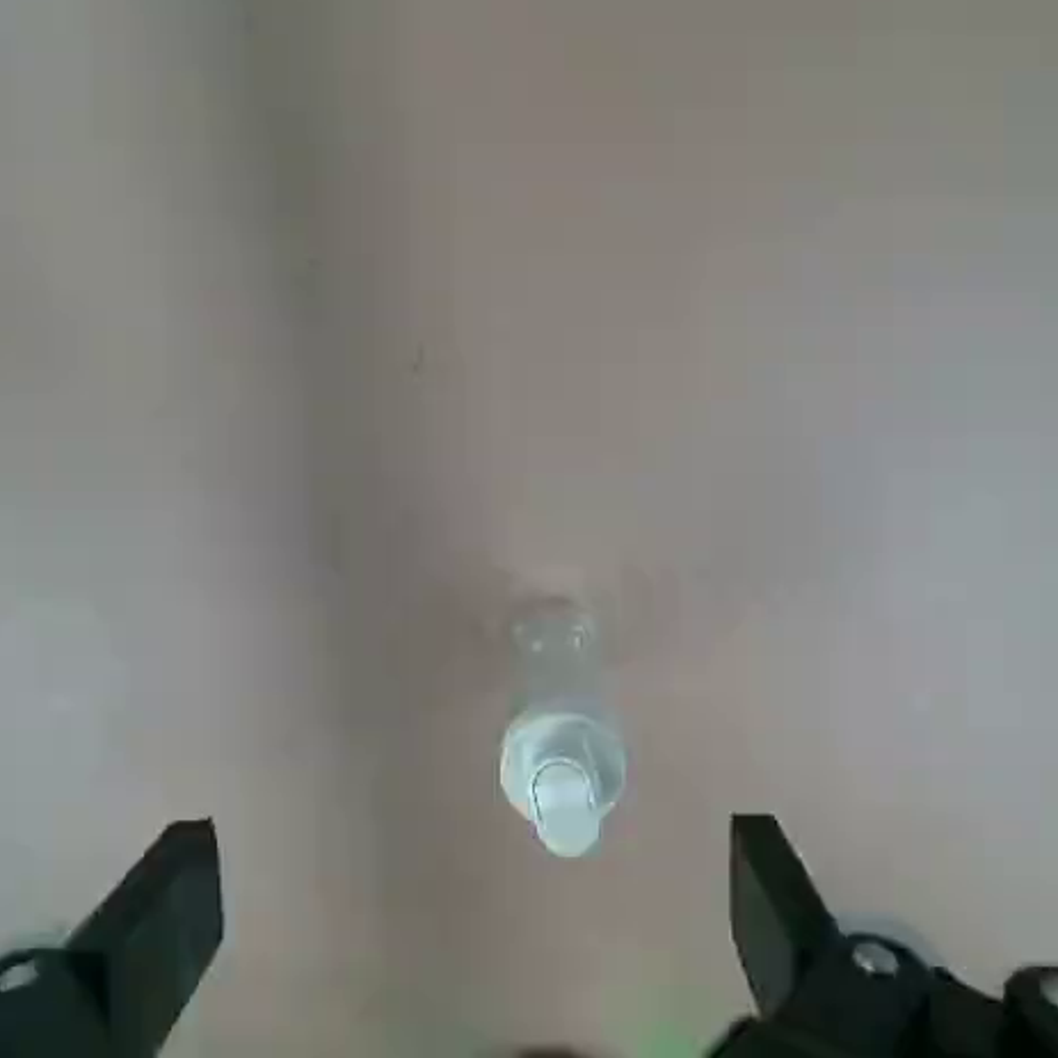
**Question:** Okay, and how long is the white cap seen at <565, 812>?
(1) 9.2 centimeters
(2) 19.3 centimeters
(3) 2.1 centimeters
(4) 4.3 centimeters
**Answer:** 4

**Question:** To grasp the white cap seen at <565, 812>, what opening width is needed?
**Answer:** 2.8 centimeters

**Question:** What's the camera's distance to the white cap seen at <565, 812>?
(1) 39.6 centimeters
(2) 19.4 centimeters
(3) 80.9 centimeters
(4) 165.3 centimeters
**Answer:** 1

